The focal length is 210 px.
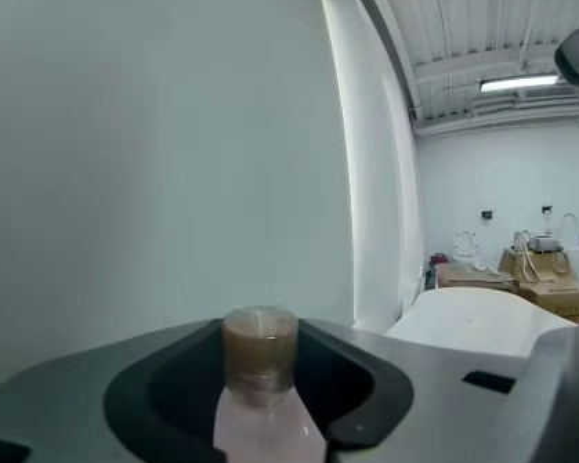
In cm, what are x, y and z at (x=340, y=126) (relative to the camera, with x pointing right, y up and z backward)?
(23.5, 46.3, -85.8)

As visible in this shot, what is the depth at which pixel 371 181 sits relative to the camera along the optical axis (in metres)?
0.88

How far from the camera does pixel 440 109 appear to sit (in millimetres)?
3118

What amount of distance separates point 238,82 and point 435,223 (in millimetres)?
4216

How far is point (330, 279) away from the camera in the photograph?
29.63 inches

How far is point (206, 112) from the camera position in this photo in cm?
31.4

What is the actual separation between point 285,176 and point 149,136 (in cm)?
32.7

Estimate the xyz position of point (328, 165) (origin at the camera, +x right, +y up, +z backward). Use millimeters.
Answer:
(141, 235, -719)

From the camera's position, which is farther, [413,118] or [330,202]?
[413,118]

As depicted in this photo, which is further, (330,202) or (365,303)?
(365,303)

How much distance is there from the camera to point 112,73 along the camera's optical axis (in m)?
0.18

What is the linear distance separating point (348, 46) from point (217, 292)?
1.31m

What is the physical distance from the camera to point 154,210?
0.25m

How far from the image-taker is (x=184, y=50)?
0.26 meters

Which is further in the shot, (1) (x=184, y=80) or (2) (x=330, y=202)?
(2) (x=330, y=202)

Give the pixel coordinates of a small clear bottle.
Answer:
(268, 445)

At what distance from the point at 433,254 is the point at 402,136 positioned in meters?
2.76

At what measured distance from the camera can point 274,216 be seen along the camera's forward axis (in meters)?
0.47
